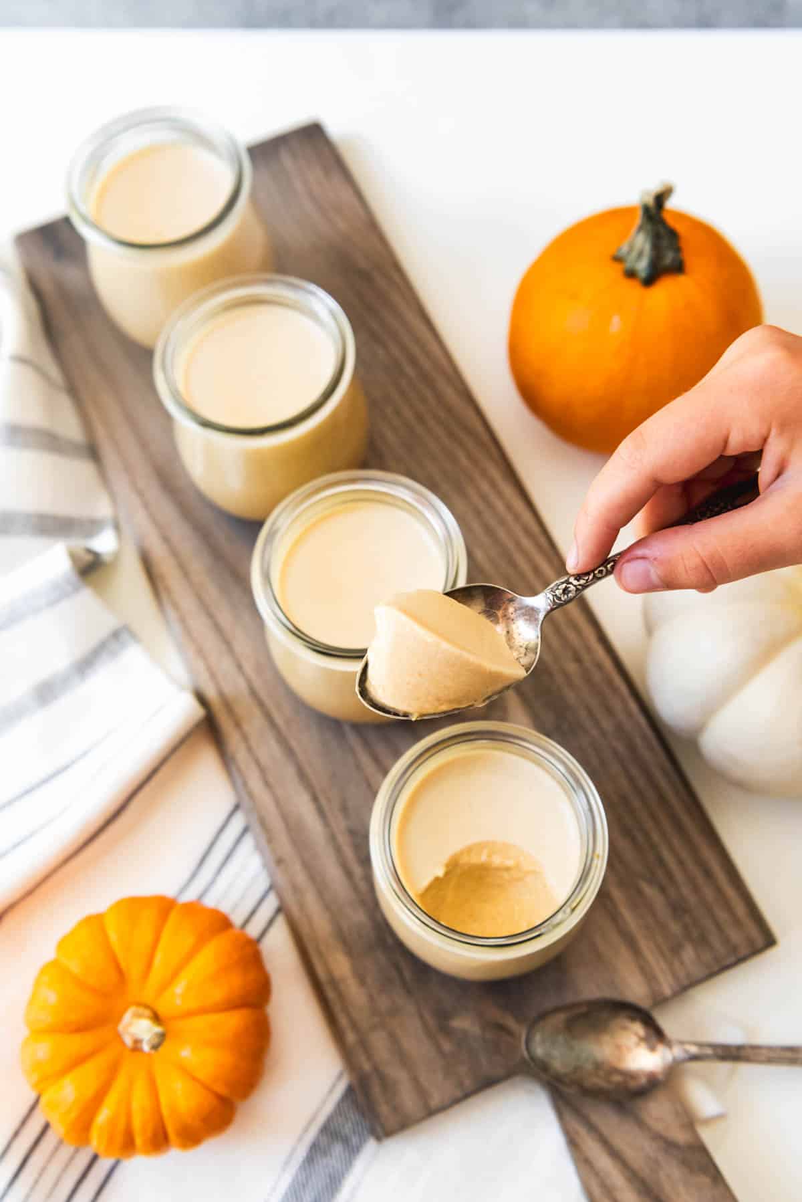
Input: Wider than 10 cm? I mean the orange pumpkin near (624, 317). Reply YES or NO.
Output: NO.
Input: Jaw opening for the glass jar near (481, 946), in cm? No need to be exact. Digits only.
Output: 7
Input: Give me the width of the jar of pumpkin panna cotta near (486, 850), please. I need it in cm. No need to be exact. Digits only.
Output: 7
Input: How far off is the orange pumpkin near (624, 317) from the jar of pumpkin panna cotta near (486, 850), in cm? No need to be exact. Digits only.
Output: 18
